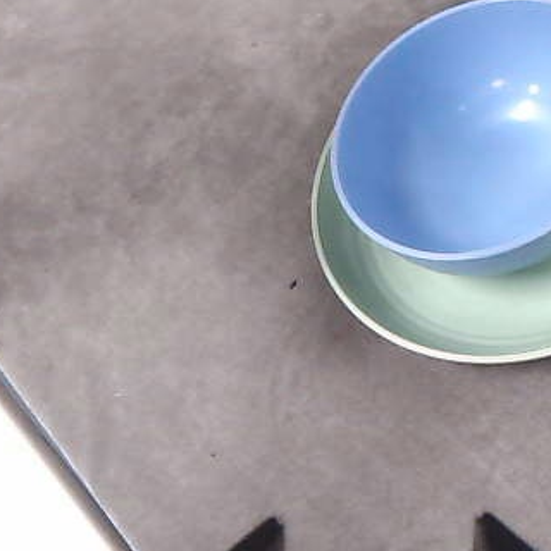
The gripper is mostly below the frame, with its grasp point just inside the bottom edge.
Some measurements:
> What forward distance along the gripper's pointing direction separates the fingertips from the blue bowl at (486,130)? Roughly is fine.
30 cm
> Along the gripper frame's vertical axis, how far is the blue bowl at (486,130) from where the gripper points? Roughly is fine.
up by 4 cm
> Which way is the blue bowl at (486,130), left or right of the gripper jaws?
right
